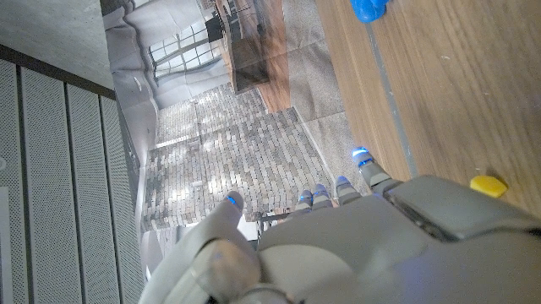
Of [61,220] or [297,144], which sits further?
[61,220]

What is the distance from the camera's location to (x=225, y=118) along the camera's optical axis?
640 mm

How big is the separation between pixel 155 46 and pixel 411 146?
0.887m

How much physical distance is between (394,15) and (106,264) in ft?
5.666

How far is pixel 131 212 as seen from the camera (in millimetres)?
1431

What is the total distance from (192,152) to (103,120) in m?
1.260

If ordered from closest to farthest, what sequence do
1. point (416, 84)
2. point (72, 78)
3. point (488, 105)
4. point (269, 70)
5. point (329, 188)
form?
point (488, 105)
point (416, 84)
point (329, 188)
point (269, 70)
point (72, 78)

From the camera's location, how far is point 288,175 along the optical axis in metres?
0.586

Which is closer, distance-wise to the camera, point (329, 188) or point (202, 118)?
point (329, 188)

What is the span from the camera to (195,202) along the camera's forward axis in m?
0.661

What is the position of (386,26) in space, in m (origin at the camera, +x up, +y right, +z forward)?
(0.145, 0.135, 0.219)

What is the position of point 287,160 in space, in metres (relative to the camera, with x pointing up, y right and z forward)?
(0.004, 0.052, 0.586)

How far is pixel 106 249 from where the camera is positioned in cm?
122.0

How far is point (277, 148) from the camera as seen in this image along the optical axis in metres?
0.593

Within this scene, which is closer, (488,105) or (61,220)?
(488,105)

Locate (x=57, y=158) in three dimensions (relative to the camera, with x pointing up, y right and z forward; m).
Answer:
(0.017, -1.262, 1.103)

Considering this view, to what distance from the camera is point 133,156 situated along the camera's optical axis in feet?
2.411

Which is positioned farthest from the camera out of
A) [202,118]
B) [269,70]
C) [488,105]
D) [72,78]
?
[72,78]

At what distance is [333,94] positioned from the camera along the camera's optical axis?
0.547 m

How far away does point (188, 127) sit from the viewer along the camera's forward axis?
67.8 cm

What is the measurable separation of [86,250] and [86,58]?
110.9cm

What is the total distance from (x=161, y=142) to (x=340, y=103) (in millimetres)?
638

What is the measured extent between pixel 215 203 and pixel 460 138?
2.026 ft
